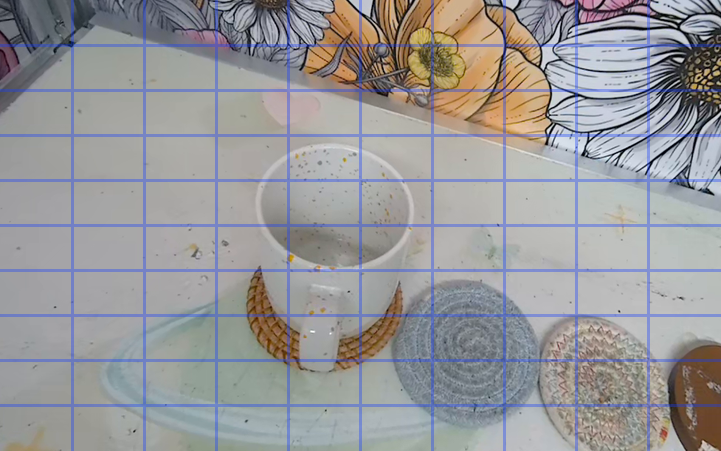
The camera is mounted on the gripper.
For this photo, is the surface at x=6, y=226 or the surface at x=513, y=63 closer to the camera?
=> the surface at x=6, y=226
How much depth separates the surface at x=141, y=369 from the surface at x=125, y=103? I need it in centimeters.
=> 13.7 centimeters
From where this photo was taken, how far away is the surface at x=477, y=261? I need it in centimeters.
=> 40.6 centimeters
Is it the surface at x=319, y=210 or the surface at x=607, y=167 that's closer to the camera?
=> the surface at x=319, y=210
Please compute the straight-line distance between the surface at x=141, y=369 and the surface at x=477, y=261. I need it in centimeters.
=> 24.3 centimeters
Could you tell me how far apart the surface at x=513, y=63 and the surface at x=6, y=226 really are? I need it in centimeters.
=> 41.8 centimeters
